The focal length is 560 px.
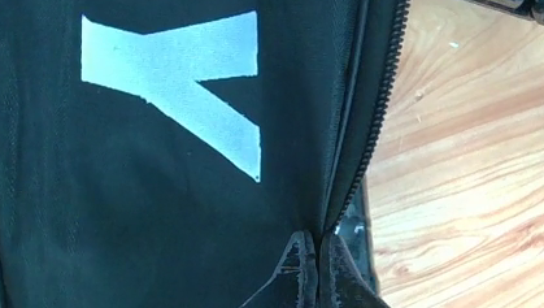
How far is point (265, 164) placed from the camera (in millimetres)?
175

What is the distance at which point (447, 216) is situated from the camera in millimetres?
244

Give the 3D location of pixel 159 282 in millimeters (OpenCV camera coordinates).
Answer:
(-38, 43, 192)

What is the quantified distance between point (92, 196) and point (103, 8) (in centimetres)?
6.1

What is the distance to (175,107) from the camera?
182 mm

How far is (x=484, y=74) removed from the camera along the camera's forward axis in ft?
0.796

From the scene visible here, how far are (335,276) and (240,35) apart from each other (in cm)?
9.1

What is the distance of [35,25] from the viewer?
7.40 inches

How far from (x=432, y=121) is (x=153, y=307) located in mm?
136

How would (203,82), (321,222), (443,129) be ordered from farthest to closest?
(443,129) → (203,82) → (321,222)

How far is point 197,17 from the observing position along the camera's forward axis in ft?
0.580

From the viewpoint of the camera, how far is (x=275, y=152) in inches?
6.81

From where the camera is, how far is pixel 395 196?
0.237 m

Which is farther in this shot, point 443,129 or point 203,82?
point 443,129

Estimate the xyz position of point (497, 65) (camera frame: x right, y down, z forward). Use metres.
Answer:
(0.101, -0.039, 0.244)

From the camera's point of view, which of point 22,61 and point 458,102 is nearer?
point 22,61

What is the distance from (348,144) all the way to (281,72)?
0.031 m

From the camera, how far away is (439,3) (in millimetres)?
233

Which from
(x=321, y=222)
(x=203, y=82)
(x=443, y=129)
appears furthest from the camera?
(x=443, y=129)

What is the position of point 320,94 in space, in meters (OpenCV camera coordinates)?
(0.014, -0.017, 0.162)

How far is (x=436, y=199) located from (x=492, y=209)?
0.100ft

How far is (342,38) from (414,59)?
3.45 inches

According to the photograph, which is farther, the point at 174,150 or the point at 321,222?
the point at 174,150
